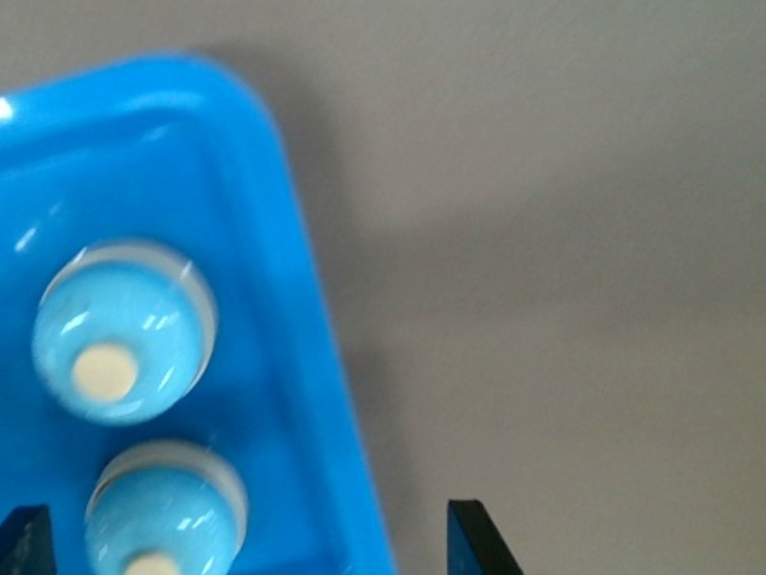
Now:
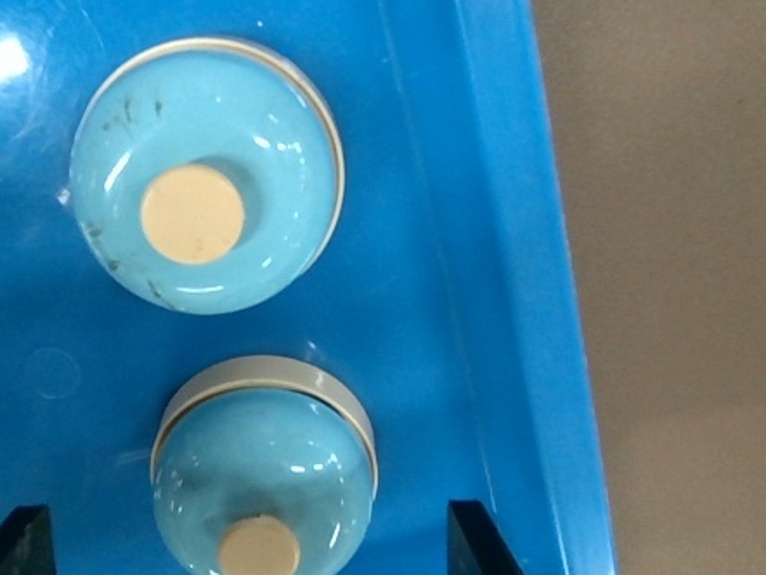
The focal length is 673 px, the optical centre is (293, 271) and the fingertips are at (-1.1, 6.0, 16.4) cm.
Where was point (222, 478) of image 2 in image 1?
[132, 526]
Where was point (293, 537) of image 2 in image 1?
[176, 567]
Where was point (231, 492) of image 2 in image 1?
[137, 536]
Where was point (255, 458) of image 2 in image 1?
[154, 512]
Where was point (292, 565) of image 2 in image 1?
out of view
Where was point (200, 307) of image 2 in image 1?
[114, 422]
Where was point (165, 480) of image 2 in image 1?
[95, 526]
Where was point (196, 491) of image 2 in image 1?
[115, 534]
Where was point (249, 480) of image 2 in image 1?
[150, 528]
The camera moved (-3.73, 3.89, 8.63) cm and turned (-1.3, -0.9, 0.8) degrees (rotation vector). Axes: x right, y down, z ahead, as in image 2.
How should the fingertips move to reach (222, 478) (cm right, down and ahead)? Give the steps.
In image 1: (132, 526)
Lens distortion: small
Corrected for the turn = (132, 526) rotated by (1.3, 0.9, -0.8) degrees = (148, 510)
Shift in x = 148 - 222 = -74 px
Pixels from centre = 148 - 293 = -145 px
Depth = (focal length * move right - pixels from centre * move ahead) / shift = (673 * (-3.73) - (-145) * 8.63) / (-74) = (-2510.29 - (-1251.35)) / (-74) = -1258.94 / (-74) = 17.0 cm
Right of the camera = (x - centre x) * depth / focal length = (222 - 293) * 17.0 / 673 = -1.8 cm
Down from the camera = (y - centre y) * depth / focal length = (478 - 271) * 17.0 / 673 = 5.2 cm
Offset = (right, down, depth) - fingertips = (-1.8, 5.2, 17.0) - (-1.1, 6.0, 16.4) = (-0.7, -0.8, 0.6) cm
Would the fingertips close on that exact spot? maybe
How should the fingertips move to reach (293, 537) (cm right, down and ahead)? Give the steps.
In image 1: (176, 567)
Lens distortion: small
Corrected for the turn = (176, 567) rotated by (1.3, 0.9, -0.8) degrees = (192, 550)
Shift in x = 192 - 293 = -101 px
Pixels from centre = 192 - 293 = -101 px
Depth = (focal length * move right - pixels from centre * move ahead) / shift = (673 * (-3.73) - (-101) * 8.63) / (-101) = (-2510.29 - (-871.63)) / (-101) = -1638.66 / (-101) = 16.2 cm
Right of the camera = (x - centre x) * depth / focal length = (293 - 293) * 16.2 / 673 = 0.0 cm
Down from the camera = (y - centre y) * depth / focal length = (537 - 271) * 16.2 / 673 = 6.4 cm
Offset = (right, down, depth) - fingertips = (0.0, 6.4, 16.2) - (-1.1, 6.0, 16.4) = (1.1, 0.4, -0.2) cm
Would the fingertips close on that exact spot? yes
